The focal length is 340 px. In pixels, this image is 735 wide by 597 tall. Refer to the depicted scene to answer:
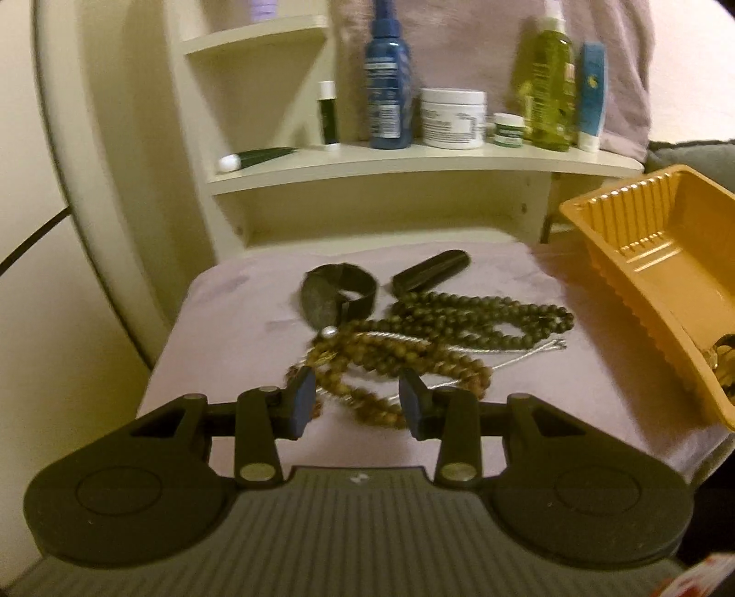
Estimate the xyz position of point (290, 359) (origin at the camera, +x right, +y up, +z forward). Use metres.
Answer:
(-0.046, -0.044, 0.221)

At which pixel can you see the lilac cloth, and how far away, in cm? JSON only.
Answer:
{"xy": [230, 331], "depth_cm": 24.7}

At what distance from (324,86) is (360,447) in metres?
0.28

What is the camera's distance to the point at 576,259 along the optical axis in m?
0.29

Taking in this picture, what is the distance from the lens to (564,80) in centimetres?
25.0

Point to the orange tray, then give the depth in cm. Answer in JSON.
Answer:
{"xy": [643, 238], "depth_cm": 27.8}

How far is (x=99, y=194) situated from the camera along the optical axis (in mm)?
301

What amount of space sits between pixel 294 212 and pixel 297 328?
0.603 feet

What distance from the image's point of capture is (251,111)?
31.1 centimetres

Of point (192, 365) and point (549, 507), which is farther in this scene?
point (192, 365)

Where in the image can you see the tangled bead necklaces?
(414, 335)

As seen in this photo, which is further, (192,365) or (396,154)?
(396,154)

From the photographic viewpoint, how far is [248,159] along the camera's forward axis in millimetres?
285

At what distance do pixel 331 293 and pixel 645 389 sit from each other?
228mm

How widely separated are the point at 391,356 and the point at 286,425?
126 mm

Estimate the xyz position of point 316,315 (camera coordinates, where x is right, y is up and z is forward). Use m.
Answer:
(-0.030, -0.016, 0.237)

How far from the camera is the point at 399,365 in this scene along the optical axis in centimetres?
20.2

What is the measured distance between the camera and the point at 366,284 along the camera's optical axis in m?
0.26

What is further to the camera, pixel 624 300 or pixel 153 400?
pixel 624 300

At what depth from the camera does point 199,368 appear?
217 millimetres
